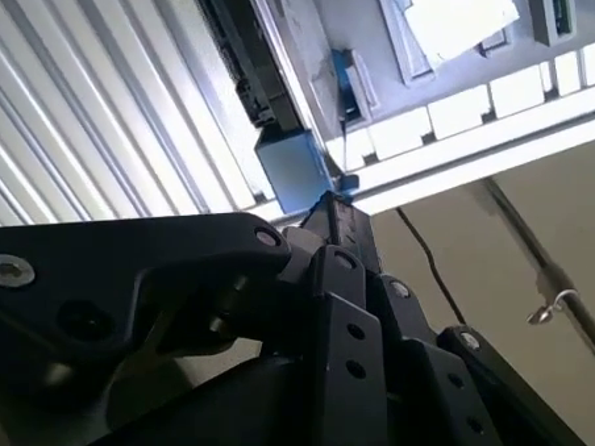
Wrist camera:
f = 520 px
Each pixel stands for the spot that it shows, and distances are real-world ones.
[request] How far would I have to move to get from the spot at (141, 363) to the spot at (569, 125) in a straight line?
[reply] Somewhere around 323 mm.
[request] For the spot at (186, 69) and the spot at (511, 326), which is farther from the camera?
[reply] The spot at (511, 326) is the more distant one.
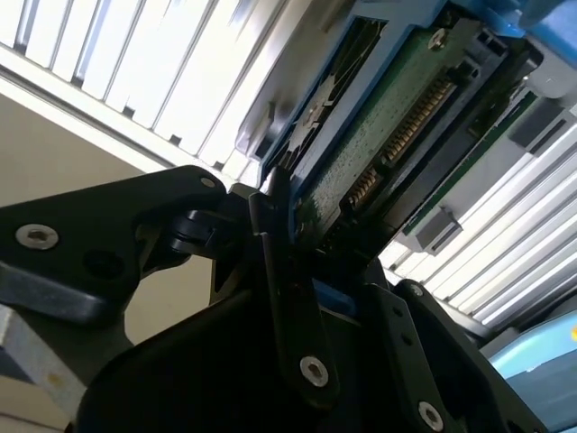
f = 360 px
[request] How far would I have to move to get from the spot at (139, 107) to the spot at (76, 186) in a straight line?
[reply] Somewhere around 107 mm.
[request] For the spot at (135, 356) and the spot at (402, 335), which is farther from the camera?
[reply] The spot at (402, 335) is the more distant one.
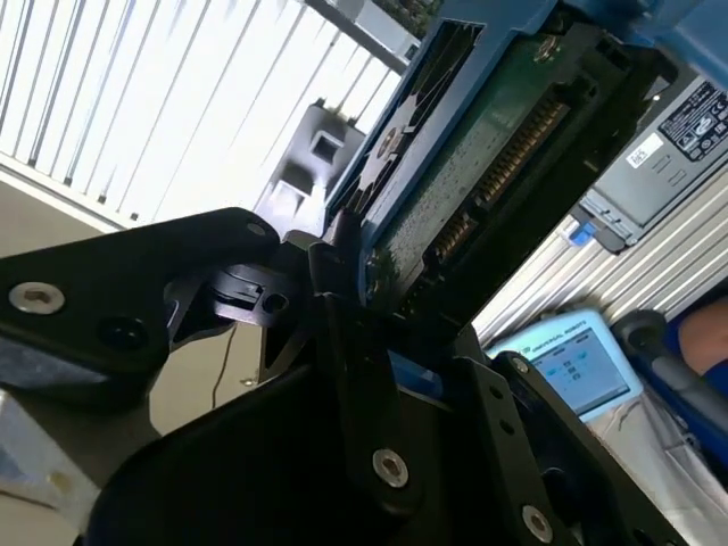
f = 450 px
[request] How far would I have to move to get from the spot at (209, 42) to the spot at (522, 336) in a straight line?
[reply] Somewhere around 515 mm.
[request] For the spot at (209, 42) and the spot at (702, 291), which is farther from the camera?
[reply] The spot at (702, 291) is the more distant one.
